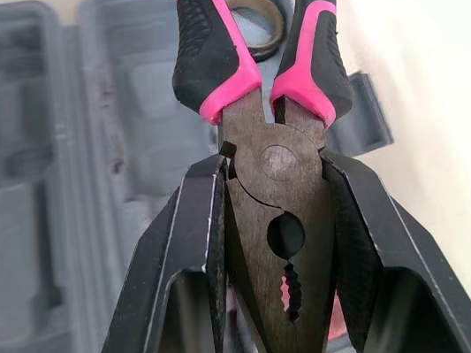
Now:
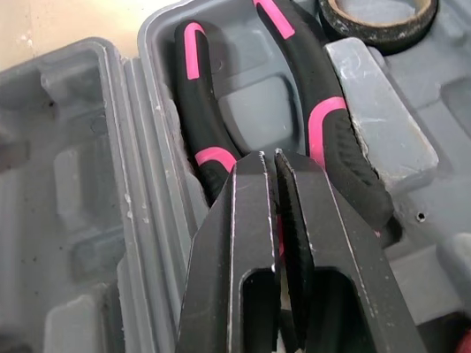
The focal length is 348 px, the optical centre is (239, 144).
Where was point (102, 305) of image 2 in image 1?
[36, 190]
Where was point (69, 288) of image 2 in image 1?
[6, 182]
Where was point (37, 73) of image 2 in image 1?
out of view
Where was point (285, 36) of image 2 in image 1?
hidden
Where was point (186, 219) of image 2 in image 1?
[100, 145]
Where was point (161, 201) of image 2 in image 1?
[84, 131]
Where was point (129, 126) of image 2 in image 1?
[65, 77]
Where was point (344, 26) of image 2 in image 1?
hidden
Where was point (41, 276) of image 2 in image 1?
out of view
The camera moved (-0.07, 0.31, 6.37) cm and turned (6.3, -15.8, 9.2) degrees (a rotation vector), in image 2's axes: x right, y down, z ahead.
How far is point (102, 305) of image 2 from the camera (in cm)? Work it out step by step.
Same point in image 1: (36, 190)
Lens distortion: small
Corrected for the turn = (36, 190) rotated by (-6.3, 15.8, -9.2) degrees = (157, 245)
Parallax in y = 245 - 305 = -60 px
Pixels from centre = 245 - 144 = 101 px
Depth = (focal length * move down - pixels from centre * move ahead) / parallax = (348 * 0.31 - 101 * 6.37) / (-60) = (107.88 - 643.37) / (-60) = -535.49 / (-60) = 8.9 cm
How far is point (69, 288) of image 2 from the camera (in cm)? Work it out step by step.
Same point in image 1: (6, 182)
Lens distortion: small
Corrected for the turn = (6, 182) rotated by (-6.3, 15.8, -9.2) degrees = (133, 240)
Parallax in x = 133 - 69 = 64 px
Pixels from centre = 133 - 239 = -106 px
Depth = (focal length * move right - pixels from centre * move ahead) / parallax = (348 * (-0.07) - (-106) * 6.37) / 64 = (-24.36 - (-675.22)) / 64 = 650.86 / 64 = 10.2 cm
